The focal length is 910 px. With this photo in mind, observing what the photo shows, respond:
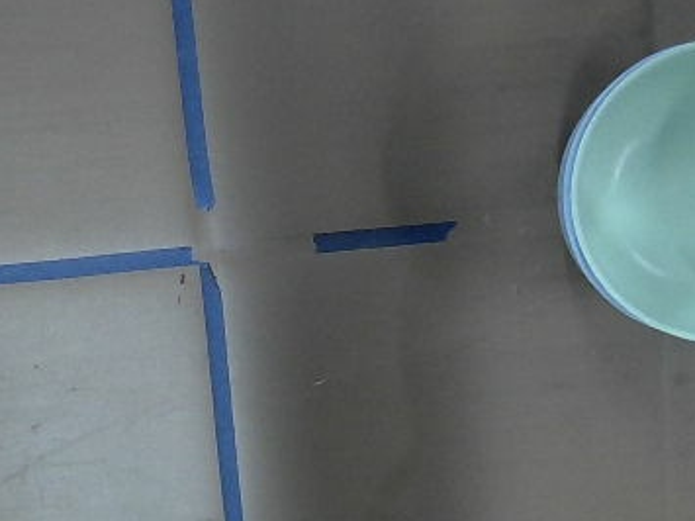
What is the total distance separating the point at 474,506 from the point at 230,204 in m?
0.209

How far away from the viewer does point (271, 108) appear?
46.3 centimetres

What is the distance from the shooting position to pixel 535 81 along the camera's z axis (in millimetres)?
475

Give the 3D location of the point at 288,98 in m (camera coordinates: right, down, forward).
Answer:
(-0.030, -0.082, 0.463)

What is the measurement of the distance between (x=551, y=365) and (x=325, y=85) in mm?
189

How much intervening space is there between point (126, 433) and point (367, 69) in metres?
0.228

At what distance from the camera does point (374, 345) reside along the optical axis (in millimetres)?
480

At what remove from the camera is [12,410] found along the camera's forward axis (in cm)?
46.5

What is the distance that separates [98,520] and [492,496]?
8.39 inches

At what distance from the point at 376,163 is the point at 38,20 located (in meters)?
0.185

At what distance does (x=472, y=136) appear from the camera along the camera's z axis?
475 mm

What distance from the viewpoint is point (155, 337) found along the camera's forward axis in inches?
18.44

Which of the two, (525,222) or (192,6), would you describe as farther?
(525,222)

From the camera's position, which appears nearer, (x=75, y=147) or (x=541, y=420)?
(x=75, y=147)

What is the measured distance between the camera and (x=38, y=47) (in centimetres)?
44.8

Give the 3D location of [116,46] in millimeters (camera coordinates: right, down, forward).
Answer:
(-116, -108, 452)

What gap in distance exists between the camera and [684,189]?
18.88 inches

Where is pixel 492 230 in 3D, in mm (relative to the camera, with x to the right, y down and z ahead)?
(75, -16, 481)

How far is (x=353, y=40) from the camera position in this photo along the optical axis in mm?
463

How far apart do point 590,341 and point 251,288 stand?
0.597 ft
